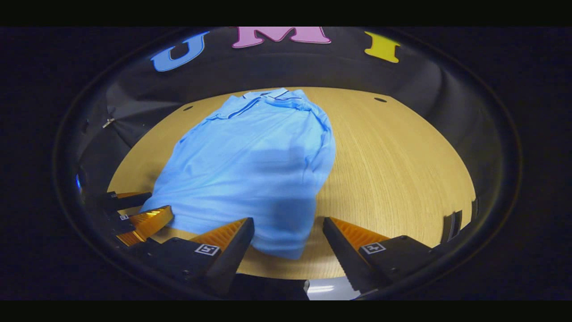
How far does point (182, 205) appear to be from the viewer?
167mm

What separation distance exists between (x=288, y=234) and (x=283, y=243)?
0.051 feet

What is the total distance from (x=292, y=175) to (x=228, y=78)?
66.8cm

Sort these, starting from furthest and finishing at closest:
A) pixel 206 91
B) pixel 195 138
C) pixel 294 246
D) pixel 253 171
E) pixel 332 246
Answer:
pixel 206 91 > pixel 195 138 > pixel 253 171 > pixel 294 246 > pixel 332 246

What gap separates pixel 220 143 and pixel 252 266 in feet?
0.875

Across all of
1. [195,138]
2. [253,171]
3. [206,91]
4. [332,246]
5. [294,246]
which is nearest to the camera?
[332,246]

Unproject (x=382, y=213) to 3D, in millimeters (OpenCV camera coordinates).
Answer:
(135, 67, 142)

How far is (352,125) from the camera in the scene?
0.878 feet

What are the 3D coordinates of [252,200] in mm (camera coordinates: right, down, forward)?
(-47, 44, 179)

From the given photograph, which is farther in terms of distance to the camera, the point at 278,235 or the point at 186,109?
the point at 186,109

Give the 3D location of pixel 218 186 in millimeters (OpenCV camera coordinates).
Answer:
(-108, 26, 193)

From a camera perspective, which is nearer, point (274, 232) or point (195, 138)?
point (274, 232)

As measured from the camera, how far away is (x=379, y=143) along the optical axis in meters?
0.225

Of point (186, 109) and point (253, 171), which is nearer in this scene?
point (253, 171)

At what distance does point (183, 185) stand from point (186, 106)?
2.467 ft

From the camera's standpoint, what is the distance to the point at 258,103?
376 millimetres

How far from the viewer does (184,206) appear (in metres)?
0.167

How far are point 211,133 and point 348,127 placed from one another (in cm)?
33.5

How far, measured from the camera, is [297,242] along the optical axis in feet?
0.454

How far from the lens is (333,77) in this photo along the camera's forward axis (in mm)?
438

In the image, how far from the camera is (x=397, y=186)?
162mm

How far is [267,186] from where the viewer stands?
190 mm

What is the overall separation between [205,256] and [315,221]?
0.436 feet
